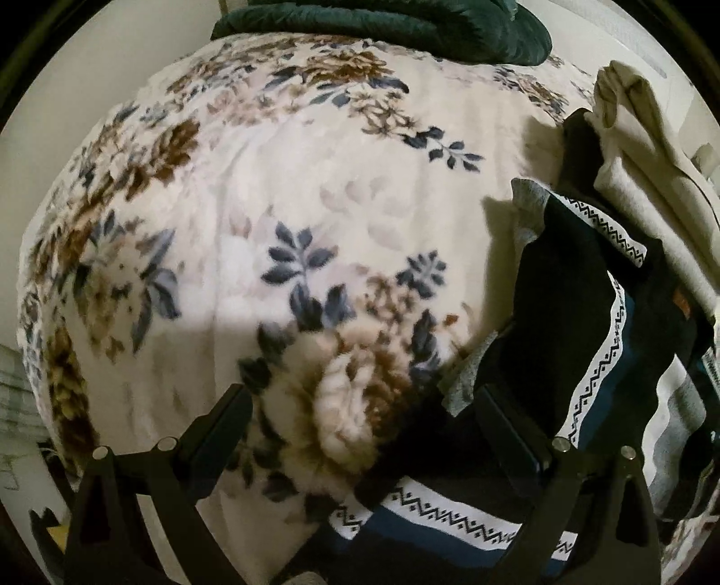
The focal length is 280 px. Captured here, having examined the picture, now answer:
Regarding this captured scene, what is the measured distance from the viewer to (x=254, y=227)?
201mm

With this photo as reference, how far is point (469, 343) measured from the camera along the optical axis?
0.172m

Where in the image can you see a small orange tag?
(682, 306)

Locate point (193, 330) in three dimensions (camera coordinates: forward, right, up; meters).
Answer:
(0.171, -0.122, -0.016)

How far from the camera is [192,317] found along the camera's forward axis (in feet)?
0.574

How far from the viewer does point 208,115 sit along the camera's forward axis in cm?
26.0

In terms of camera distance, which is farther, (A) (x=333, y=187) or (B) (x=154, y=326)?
(A) (x=333, y=187)

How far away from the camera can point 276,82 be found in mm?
289

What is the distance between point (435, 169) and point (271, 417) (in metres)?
0.241

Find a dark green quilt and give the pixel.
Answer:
(383, 22)

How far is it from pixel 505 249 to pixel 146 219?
0.334 meters

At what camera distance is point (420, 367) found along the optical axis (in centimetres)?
16.7

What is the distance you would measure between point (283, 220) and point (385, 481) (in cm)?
19.7

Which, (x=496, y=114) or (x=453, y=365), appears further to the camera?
(x=496, y=114)

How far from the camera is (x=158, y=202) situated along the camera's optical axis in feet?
0.696

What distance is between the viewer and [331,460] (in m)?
0.146

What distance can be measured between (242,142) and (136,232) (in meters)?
0.147

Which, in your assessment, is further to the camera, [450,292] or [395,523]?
[450,292]

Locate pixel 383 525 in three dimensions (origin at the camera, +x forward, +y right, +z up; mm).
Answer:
(125, 12, -128)
